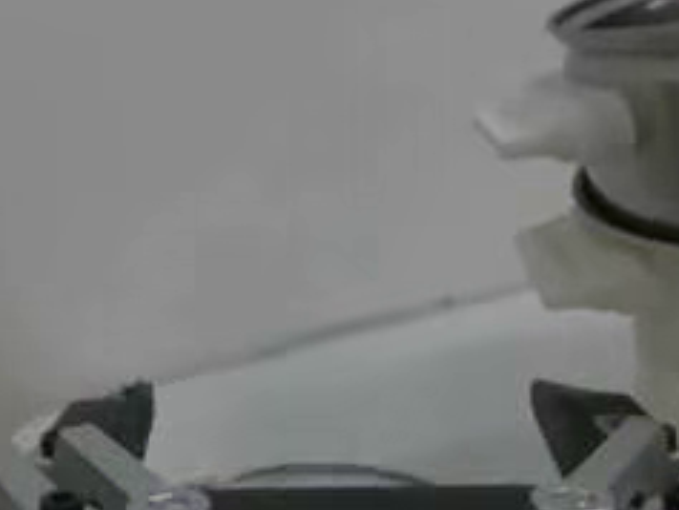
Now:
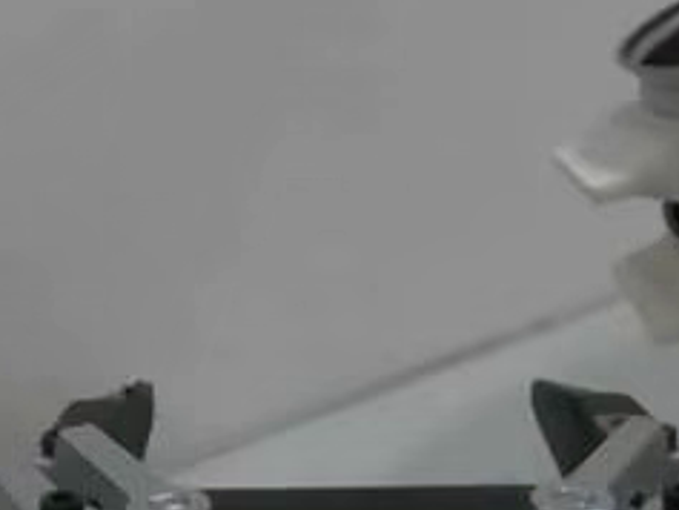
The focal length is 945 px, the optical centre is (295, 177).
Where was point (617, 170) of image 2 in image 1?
[529, 128]
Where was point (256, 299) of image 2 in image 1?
[166, 244]
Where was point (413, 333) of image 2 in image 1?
[319, 298]
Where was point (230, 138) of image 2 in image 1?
[160, 78]
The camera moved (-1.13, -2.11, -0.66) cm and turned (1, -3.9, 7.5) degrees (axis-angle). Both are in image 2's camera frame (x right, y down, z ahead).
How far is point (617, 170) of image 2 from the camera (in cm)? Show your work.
In image 1: (529, 128)
Lens distortion: small
Without the rotation = (529, 128) rotated by (-1, 3.9, -7.5) degrees = (591, 109)
Shift in y = 109 - 170 = -61 px
Pixels from centre = 109 - 177 = -68 px
Depth = (focal length * move down - pixels from centre * move ahead) / shift = (945 * (-2.11) - (-68) * (-0.66)) / (-61) = (-1993.95 - 44.88) / (-61) = -2038.83 / (-61) = 33.4 cm
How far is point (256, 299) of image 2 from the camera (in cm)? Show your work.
In image 1: (166, 244)
Lens distortion: small
Without the rotation = (166, 244) rotated by (-1, 3.9, -7.5) degrees = (242, 272)
Shift in y = 272 - 299 = -27 px
Pixels from centre = 272 - 177 = 95 px
Depth = (focal length * move down - pixels from centre * move ahead) / shift = (945 * (-2.11) - 95 * (-0.66)) / (-27) = (-1993.95 - (-62.7)) / (-27) = -1931.25 / (-27) = 71.5 cm
